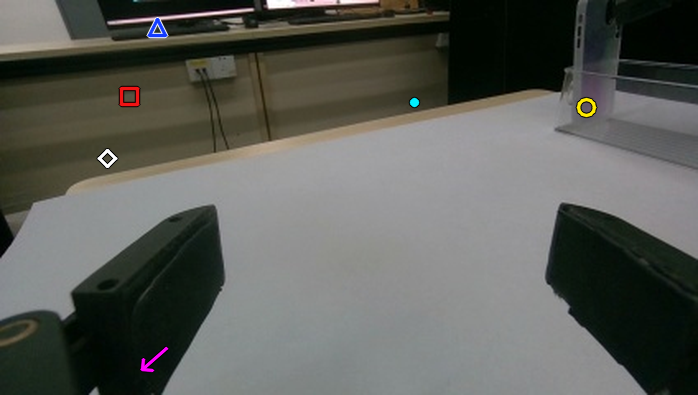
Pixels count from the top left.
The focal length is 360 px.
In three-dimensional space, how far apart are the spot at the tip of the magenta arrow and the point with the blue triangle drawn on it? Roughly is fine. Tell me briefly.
roughly 1.8m
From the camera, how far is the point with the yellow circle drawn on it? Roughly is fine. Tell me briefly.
The camera is 0.4m from the point with the yellow circle drawn on it.
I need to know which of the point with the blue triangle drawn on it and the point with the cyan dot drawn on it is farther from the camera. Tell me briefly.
the point with the cyan dot drawn on it
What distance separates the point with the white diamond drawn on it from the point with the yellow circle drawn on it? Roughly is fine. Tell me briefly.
Just about 1.4m.
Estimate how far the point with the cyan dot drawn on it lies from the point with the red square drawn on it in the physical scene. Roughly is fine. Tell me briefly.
roughly 1.3m
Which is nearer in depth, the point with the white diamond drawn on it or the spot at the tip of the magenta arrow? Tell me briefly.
That would be the spot at the tip of the magenta arrow.
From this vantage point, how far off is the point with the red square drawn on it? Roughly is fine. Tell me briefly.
It's about 1.2m away.
